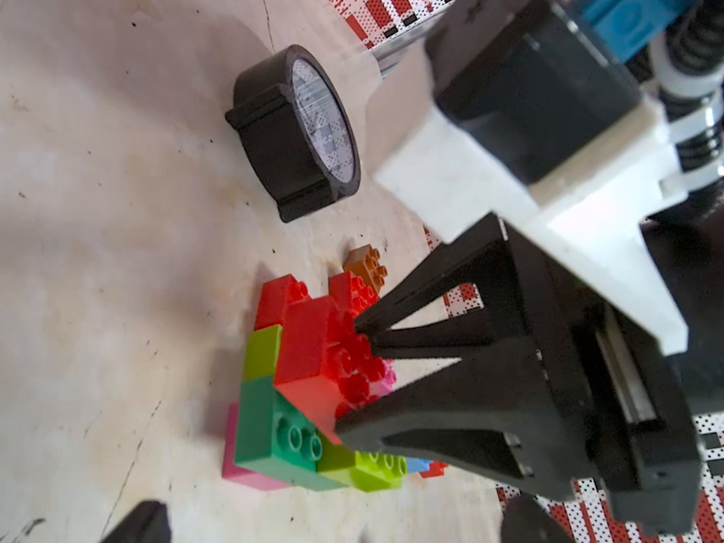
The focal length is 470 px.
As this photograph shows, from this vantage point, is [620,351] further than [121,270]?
No

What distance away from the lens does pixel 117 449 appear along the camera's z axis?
161 mm

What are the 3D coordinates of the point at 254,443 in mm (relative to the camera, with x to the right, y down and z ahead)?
(-43, 63, 185)

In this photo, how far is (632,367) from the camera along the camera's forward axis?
5.21 inches

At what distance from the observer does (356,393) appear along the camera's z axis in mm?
170

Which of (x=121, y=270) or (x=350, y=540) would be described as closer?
(x=121, y=270)

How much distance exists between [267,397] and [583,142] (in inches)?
5.82

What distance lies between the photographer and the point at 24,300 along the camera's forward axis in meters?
0.145

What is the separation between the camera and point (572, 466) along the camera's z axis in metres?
0.154

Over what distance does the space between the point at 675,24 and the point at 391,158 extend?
0.063m

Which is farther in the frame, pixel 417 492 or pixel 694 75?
pixel 417 492

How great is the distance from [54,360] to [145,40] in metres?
0.163

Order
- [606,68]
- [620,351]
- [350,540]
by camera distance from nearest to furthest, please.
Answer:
[606,68] → [620,351] → [350,540]

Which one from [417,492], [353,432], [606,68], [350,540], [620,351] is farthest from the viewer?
[417,492]

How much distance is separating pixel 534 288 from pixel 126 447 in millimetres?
148

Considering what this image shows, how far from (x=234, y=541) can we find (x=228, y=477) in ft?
0.080

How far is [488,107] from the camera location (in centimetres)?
8.4

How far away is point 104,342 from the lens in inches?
6.59

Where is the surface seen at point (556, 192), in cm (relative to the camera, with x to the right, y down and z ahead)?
(3.8, -1.5, 9.5)

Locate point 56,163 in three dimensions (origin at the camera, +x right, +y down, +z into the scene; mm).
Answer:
(-114, -38, 168)

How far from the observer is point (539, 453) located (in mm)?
152

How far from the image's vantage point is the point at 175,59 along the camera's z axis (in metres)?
0.252

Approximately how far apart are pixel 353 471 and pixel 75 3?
0.739 feet
